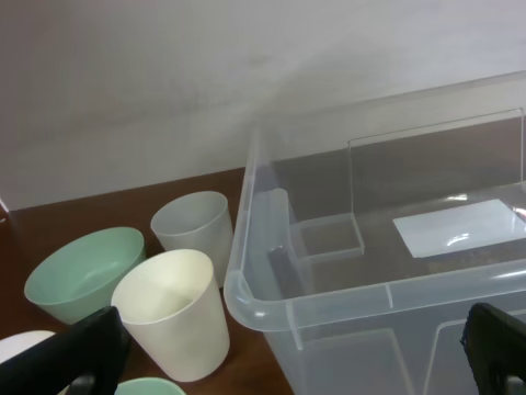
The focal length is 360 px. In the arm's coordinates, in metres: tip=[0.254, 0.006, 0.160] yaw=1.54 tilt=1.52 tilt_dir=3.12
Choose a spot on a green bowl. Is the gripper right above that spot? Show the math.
Green bowl: at (72, 281)
Spot straight below the gripper: below the image
Error right in the image ≈ -0.289 m
Error up in the image ≈ 0.236 m
Image right, in the arm's axes = (cos(yaw), sin(yaw)) = (cos(1.54), sin(1.54)) = (0.031, 1.000)
Image up, in the arm's axes = (-sin(yaw), cos(yaw)) = (-1.000, 0.031)
Move = error right · image right + error up · image up = -0.289 · (0.031, 1.000) + 0.236 · (-1.000, 0.031) = (-0.245, -0.282) m
New position = tip + move = (0.254, 0.006) + (-0.245, -0.282) = (0.009, -0.276) m
Distance to move = √((-0.245)² + (-0.282)²) = 0.374 m
Lined up (within 0.02 m)? 0.374 ≥ 0.02, so no
